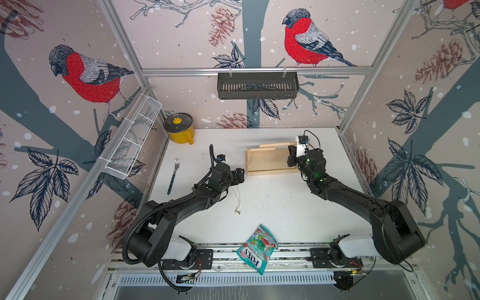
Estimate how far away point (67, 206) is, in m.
0.534
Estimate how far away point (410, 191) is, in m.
0.727
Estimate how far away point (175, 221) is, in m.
0.452
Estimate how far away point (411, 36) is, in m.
0.718
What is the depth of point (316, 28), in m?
0.826
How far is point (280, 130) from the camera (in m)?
1.250
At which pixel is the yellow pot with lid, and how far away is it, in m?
(180, 127), 1.083 m
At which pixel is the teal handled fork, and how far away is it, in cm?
(177, 160), 105.5 cm
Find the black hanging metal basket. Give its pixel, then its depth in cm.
(242, 85), 107.7 cm
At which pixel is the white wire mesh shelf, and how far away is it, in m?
(121, 162), 0.801 m
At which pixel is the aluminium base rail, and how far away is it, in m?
(225, 257), 0.762 m
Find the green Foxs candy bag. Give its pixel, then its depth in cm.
(256, 252), 72.7 cm
